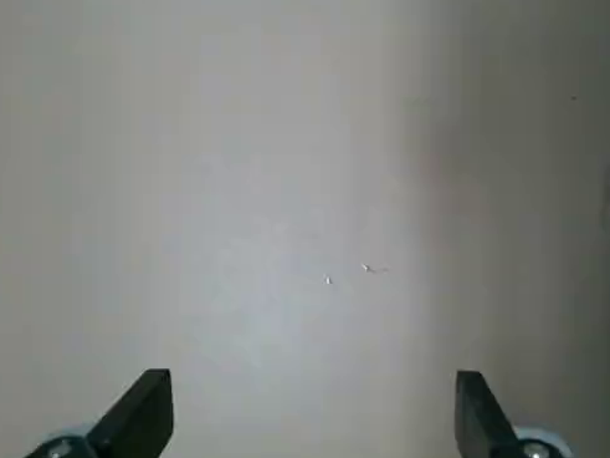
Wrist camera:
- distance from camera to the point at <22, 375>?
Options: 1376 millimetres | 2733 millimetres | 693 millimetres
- 693 millimetres
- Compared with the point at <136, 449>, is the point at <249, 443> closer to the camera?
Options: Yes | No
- No
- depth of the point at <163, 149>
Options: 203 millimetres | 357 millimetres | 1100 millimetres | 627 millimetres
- 627 millimetres
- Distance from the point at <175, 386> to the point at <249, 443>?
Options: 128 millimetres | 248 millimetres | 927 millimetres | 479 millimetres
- 128 millimetres
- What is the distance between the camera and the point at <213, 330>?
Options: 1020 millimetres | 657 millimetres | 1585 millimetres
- 657 millimetres
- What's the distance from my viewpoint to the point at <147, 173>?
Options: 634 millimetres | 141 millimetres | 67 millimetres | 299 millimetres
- 634 millimetres
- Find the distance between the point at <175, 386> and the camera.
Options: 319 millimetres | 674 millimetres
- 674 millimetres
